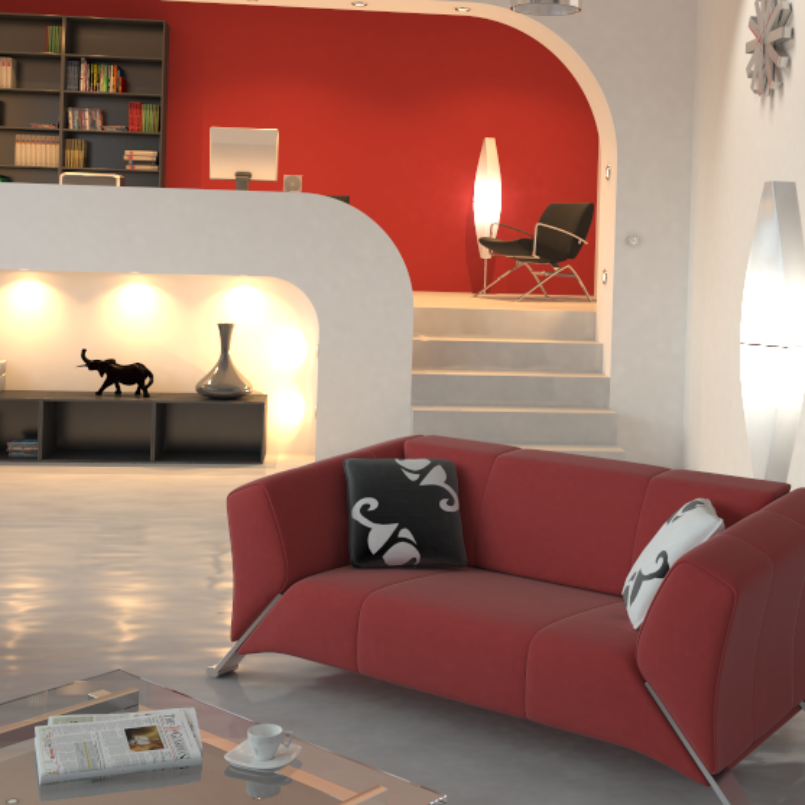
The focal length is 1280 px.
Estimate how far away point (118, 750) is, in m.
2.91
